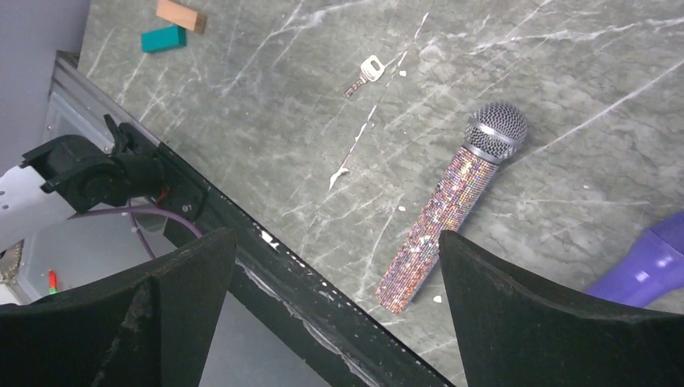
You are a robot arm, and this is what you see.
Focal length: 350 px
For alignment with the glitter microphone at (x=497, y=124), the direction of travel is right.
The distance separating the key at (x=371, y=66) from the fingertips is 27.5 cm.
